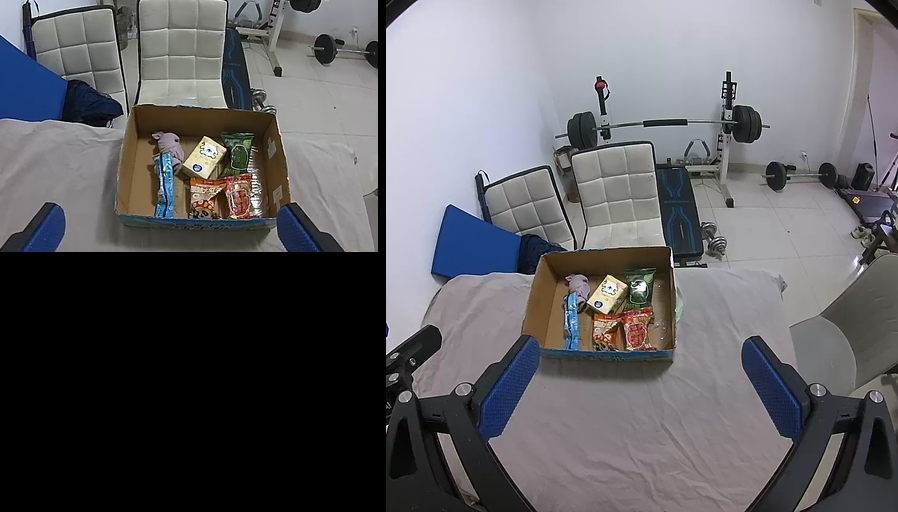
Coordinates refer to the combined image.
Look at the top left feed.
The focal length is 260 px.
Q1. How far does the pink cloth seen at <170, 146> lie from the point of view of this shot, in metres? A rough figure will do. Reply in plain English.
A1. In camera coordinates, the pink cloth seen at <170, 146> has a depth of 0.65 metres.

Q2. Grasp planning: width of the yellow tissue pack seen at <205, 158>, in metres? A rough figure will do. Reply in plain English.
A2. The true width of the yellow tissue pack seen at <205, 158> is 0.08 metres.

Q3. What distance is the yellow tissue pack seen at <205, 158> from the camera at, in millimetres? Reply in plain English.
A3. The yellow tissue pack seen at <205, 158> lies at roughly 610 millimetres from the camera.

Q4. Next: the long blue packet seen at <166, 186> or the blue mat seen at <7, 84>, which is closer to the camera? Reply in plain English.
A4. Weighing the long blue packet seen at <166, 186> against the blue mat seen at <7, 84> for camera distance, the nearer is the long blue packet.

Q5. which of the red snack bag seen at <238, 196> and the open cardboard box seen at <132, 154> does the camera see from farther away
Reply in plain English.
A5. Of the red snack bag seen at <238, 196> and the open cardboard box seen at <132, 154>, the one sitting further away is the open cardboard box.

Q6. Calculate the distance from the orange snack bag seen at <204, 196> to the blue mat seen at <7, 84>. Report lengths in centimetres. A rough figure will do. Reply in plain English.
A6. Straight-line distance, the orange snack bag seen at <204, 196> to the blue mat seen at <7, 84>: 83 centimetres.

